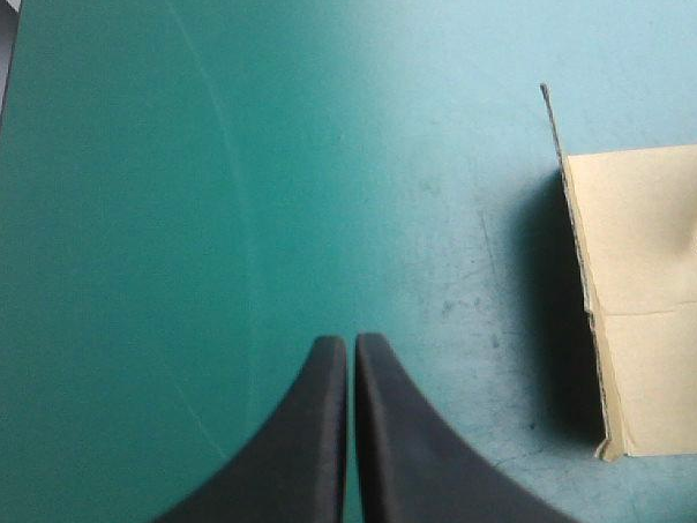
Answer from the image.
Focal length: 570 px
- depth from camera for the spot at pixel (609,29)
- 37.6 cm
- Can you measure the spot at pixel (609,29) to the spot at pixel (533,38)?
- 5.0 cm
- how far away is the spot at pixel (302,498) from the camera in this shot
- 6.5 cm
- Range to the spot at pixel (217,113)?
- 38.7 cm
